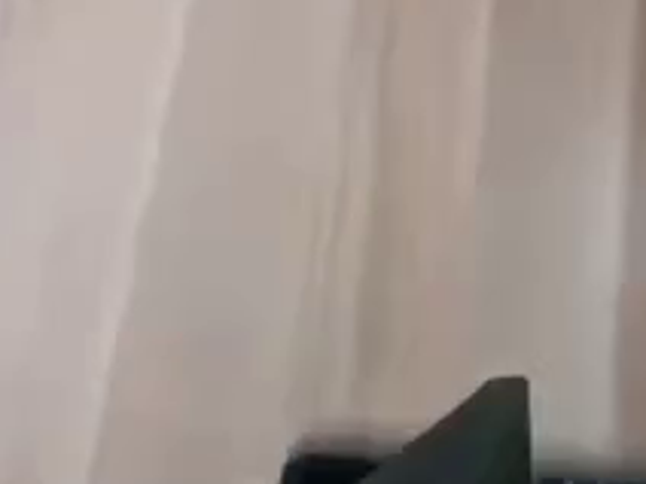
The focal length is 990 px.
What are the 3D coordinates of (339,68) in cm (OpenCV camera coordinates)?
(0.6, -5.3, 30.9)

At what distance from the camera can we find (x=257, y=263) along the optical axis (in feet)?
0.962

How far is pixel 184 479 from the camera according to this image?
0.277 m

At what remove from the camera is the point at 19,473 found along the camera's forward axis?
0.940 ft

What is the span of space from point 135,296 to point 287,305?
1.67 inches

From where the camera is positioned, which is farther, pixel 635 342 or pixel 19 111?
pixel 19 111

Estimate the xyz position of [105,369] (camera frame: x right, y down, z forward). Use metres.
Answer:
(-0.057, 0.035, 0.291)

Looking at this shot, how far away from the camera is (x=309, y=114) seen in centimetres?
30.6

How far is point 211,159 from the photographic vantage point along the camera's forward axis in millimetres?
307

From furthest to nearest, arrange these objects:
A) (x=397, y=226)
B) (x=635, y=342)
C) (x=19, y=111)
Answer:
1. (x=19, y=111)
2. (x=397, y=226)
3. (x=635, y=342)

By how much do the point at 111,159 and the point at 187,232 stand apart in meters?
0.033

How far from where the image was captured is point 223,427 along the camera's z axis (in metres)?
0.280

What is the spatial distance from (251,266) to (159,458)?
5.7cm

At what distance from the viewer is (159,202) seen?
1.001ft

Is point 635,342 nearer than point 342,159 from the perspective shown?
Yes

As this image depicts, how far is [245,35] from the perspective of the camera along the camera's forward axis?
31.9 centimetres

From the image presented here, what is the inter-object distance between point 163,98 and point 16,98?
4.3 cm

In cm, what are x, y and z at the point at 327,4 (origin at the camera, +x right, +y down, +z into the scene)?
(0.3, -7.4, 31.7)

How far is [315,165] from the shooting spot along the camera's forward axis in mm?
300

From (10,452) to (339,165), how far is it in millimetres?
116

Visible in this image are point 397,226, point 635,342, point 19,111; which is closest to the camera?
point 635,342

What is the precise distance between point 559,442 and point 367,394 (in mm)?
54
